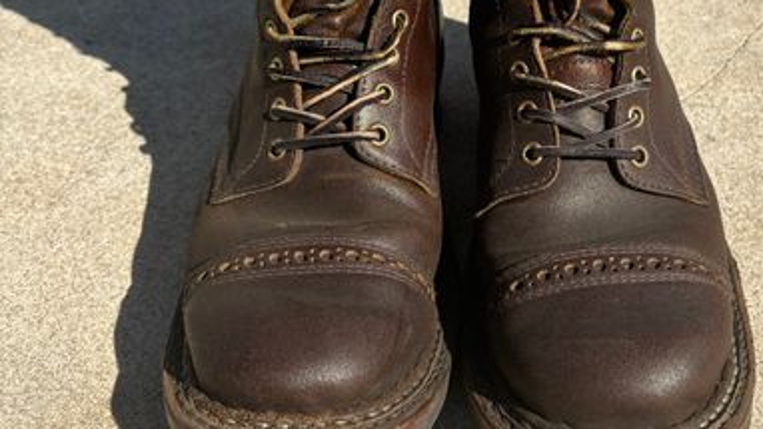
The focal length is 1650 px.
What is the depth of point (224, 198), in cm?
71.2
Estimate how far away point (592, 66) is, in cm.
71.9
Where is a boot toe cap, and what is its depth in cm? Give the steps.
Position in the image: (308, 342)
Opposite edges: (188, 346), (436, 334)
Apparent span = √((436 − 188)² + (346 − 334)²) = 248 px
Physical span ≈ 9.6 cm
Depth = focal length × physical span ÷ apparent span = 1650 × 9.6 ÷ 248 = 63.9 cm
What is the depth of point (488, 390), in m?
0.66
